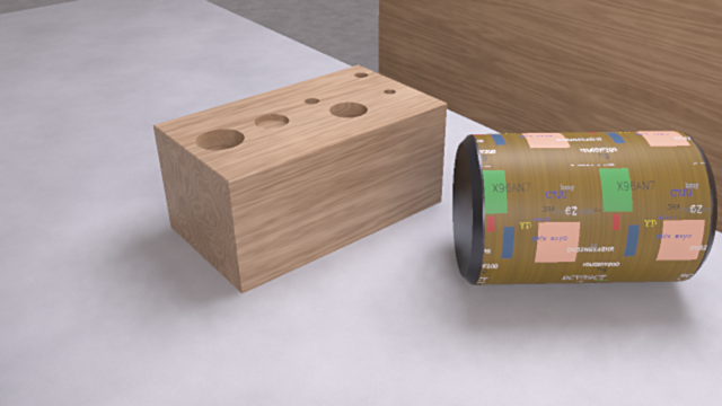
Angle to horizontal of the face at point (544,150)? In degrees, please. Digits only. 12
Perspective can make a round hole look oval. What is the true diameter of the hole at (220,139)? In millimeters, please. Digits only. 24
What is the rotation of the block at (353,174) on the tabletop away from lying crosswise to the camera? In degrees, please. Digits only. 39
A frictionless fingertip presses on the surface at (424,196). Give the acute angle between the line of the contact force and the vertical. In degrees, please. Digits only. 90
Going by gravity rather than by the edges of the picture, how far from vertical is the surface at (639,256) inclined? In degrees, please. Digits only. 6
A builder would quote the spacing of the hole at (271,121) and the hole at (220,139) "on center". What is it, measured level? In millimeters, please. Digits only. 32
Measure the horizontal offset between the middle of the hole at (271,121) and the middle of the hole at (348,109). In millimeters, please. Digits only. 43
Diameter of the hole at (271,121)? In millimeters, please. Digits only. 19
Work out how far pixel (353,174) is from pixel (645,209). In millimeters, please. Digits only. 143
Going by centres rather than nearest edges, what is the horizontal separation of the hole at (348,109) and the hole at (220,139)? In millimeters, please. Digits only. 73
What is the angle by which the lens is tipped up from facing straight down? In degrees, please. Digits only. 59
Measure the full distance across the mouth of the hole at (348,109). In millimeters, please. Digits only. 21
